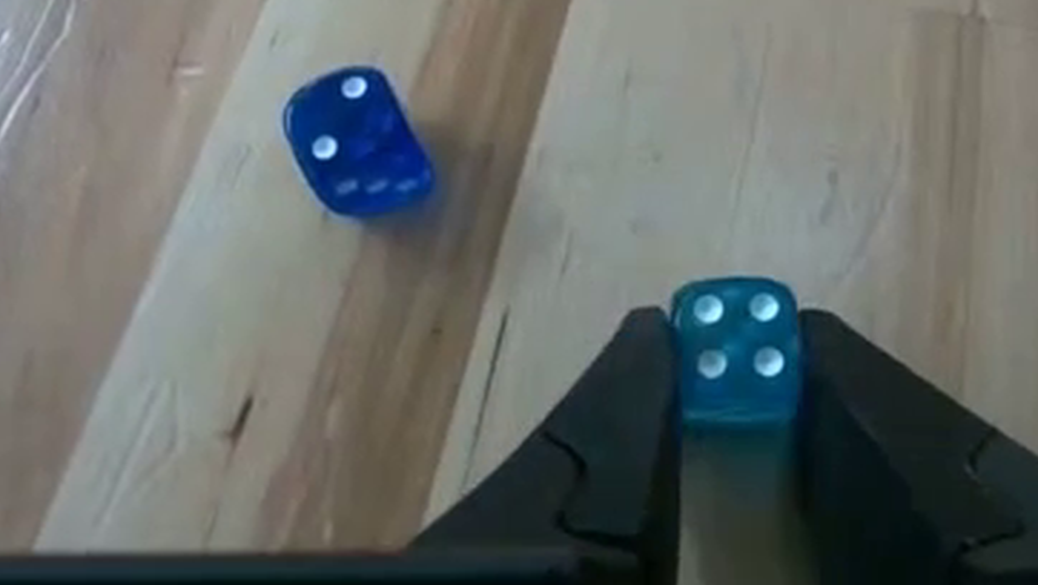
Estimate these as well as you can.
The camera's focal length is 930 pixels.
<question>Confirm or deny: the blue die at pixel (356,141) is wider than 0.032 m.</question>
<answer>Nope</answer>
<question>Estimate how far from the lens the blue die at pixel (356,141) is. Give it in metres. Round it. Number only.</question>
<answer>0.11</answer>
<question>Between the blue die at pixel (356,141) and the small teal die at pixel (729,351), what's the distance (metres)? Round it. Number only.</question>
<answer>0.05</answer>
